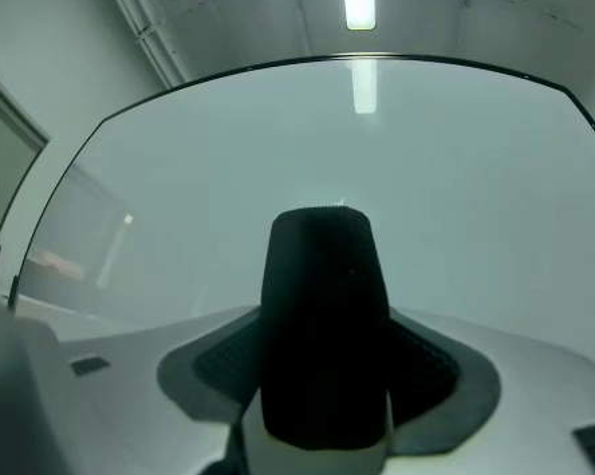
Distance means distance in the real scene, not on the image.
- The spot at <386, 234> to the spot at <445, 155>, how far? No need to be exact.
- 84 mm
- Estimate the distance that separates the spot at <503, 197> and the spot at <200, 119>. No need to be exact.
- 325 mm
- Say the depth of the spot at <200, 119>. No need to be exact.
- 224 mm
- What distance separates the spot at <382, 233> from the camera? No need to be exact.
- 116 mm
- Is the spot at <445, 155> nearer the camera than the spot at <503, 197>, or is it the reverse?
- the spot at <503, 197>
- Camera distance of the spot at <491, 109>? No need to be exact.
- 123 mm
